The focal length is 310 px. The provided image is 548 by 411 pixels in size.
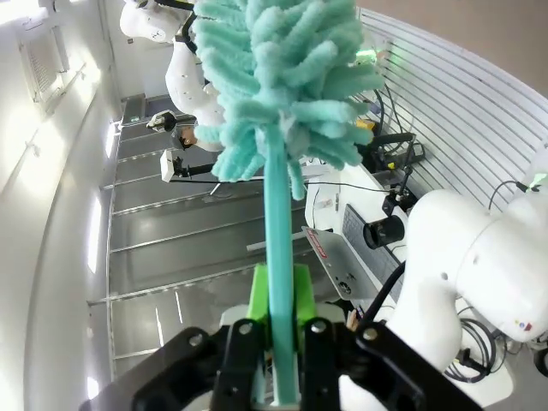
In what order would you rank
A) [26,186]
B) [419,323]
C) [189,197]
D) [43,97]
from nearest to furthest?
1. [419,323]
2. [26,186]
3. [43,97]
4. [189,197]

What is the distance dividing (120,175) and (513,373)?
184.49 inches

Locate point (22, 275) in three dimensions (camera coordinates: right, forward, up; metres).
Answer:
(-1.668, 1.537, -0.419)

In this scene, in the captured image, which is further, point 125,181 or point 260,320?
point 125,181

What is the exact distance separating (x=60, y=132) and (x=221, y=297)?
2386mm

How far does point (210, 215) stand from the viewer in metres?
3.627

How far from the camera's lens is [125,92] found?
600.9cm

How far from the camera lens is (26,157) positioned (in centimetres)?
185.7

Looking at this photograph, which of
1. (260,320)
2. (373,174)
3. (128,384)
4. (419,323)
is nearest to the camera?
(128,384)

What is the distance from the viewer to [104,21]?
471.3 centimetres

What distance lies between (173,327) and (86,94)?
3.325m

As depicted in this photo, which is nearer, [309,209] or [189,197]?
[309,209]

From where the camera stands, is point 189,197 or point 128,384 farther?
point 189,197

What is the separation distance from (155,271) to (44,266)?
1232 millimetres

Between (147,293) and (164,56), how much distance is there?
17.410ft

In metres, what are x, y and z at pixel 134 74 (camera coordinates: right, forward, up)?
(-3.049, 5.837, 3.023)

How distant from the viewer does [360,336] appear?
0.094 meters

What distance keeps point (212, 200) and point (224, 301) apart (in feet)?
4.645

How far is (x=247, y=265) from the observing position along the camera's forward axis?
3.131 metres

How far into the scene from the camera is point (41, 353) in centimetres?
152.0

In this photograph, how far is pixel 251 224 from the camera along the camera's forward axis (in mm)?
3549

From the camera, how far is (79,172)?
10.200 feet

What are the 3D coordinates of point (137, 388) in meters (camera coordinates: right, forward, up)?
(-0.042, 0.077, -0.054)
